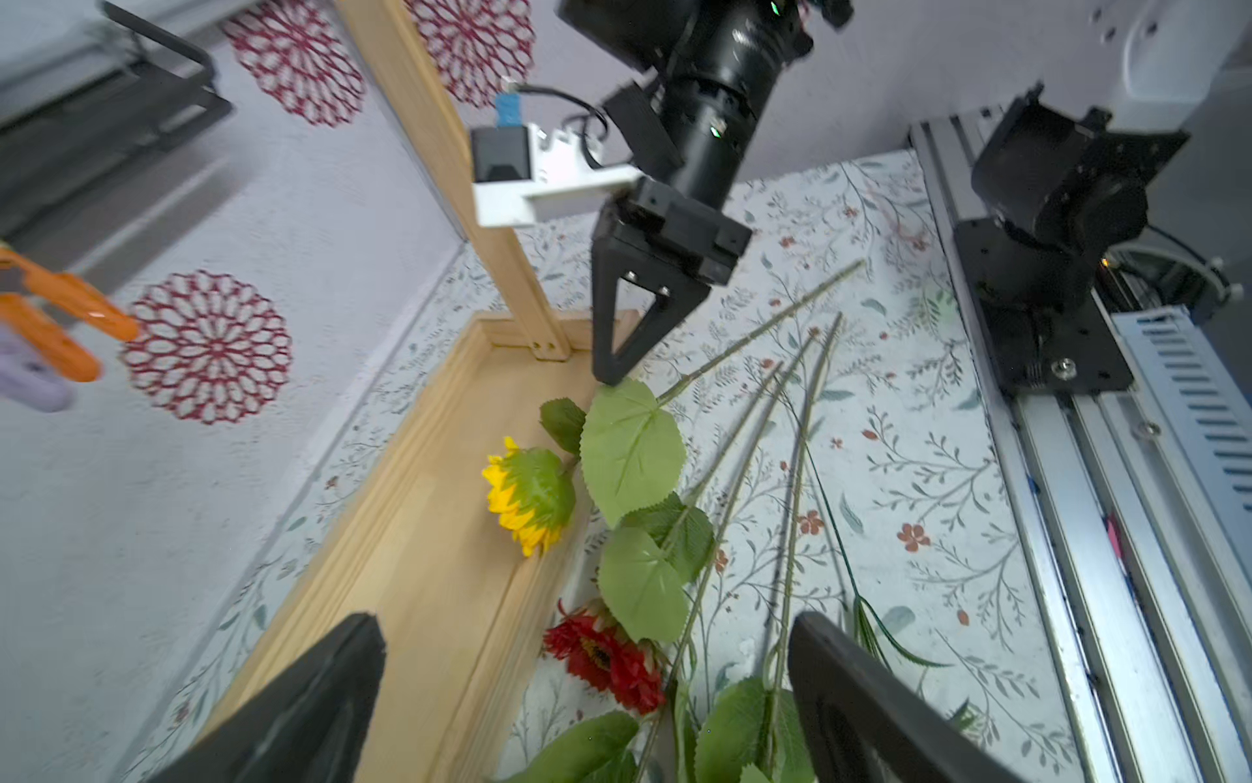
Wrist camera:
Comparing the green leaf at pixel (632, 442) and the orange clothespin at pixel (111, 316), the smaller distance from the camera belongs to the green leaf.
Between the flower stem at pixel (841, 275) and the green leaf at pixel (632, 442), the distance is 354 mm.
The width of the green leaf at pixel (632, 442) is 59 mm.
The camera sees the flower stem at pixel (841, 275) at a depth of 465 mm.
